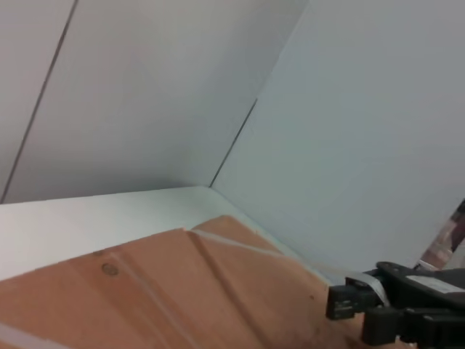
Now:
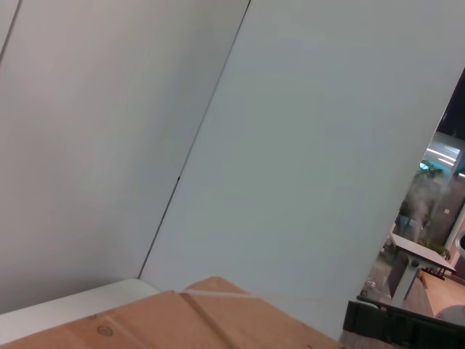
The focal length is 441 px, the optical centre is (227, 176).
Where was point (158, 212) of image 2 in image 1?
[236, 123]
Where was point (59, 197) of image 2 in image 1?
[146, 91]
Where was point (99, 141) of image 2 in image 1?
[189, 37]
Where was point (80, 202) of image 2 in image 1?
[164, 100]
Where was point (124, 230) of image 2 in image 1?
[202, 136]
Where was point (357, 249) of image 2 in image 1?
[448, 181]
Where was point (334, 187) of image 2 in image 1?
[433, 112]
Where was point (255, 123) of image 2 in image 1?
[353, 35]
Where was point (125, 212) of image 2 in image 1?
[205, 118]
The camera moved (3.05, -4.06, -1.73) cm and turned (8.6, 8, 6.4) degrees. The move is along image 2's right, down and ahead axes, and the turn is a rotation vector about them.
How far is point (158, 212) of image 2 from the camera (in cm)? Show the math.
In image 1: (236, 123)
Lens distortion: small
Without the rotation = (236, 123) rotated by (-8.6, -8, -6.4) degrees = (172, 192)
Disparity in y = 192 - 212 = -20 px
Pixels from centre = 192 - 176 = 16 px
Depth = (focal length * move down - pixels from centre * move ahead) / disparity = (441 * (-4.06) - 16 * (-1.73)) / (-20) = (-1790.46 - (-27.68)) / (-20) = -1762.78 / (-20) = 88.1 cm
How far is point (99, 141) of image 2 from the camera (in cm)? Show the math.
In image 1: (189, 37)
Lens distortion: small
Without the rotation = (189, 37) rotated by (-8.6, -8, -6.4) degrees = (117, 113)
Disparity in y = 113 - 141 = -28 px
Pixels from centre = 113 - 176 = -63 px
Depth = (focal length * move down - pixels from centre * move ahead) / disparity = (441 * (-4.06) - (-63) * (-1.73)) / (-28) = (-1790.46 - 108.99) / (-28) = -1899.45 / (-28) = 67.8 cm
